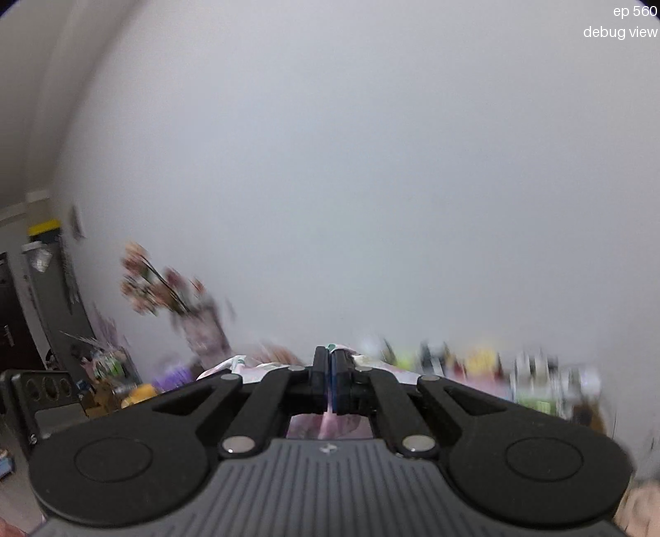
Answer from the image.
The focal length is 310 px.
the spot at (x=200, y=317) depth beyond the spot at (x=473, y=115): 22.3 inches
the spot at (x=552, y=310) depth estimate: 21.0 inches
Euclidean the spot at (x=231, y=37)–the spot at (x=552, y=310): 45.5 inches
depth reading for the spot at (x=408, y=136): 22.9 inches
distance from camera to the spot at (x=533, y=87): 16.2 inches
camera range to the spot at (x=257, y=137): 30.5 inches
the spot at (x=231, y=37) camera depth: 27.6 inches
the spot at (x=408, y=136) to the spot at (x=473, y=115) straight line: 5.8 inches
